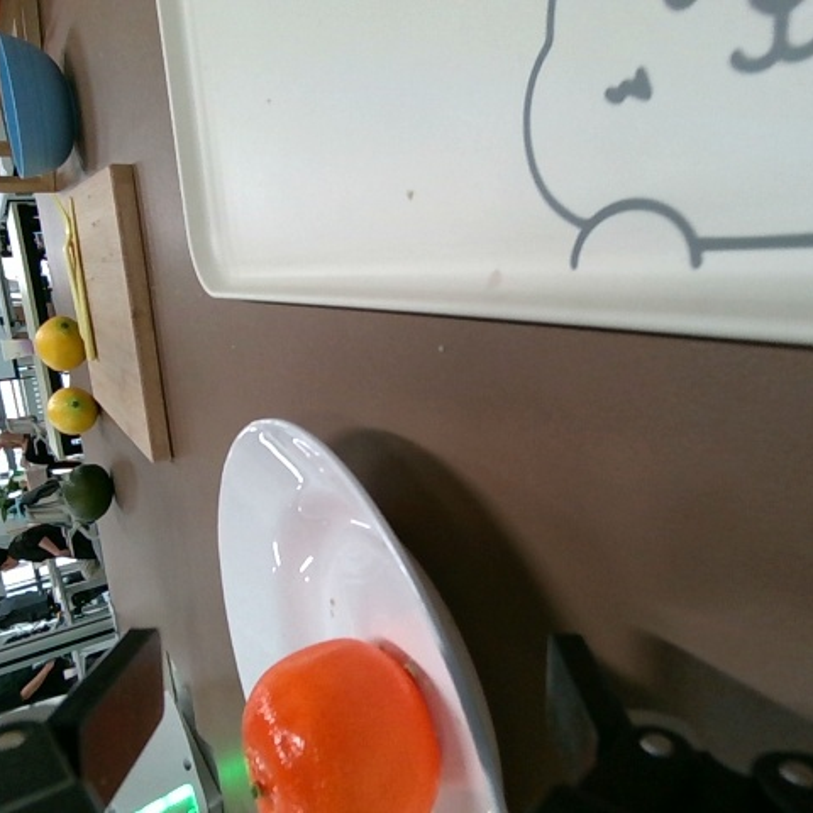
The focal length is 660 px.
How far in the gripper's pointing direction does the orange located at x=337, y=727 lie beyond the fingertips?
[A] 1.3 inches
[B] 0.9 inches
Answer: [A] 1.3 inches
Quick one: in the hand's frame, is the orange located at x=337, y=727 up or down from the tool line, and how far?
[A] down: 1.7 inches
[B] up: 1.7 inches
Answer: [A] down: 1.7 inches
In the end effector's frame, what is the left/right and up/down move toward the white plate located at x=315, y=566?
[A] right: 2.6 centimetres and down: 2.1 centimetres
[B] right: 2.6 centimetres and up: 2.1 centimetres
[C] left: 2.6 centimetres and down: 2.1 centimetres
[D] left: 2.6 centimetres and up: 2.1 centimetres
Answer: [C] left: 2.6 centimetres and down: 2.1 centimetres
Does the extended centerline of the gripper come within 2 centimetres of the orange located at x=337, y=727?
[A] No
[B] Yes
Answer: [A] No
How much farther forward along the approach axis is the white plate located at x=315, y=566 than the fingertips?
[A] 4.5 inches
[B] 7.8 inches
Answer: [A] 4.5 inches
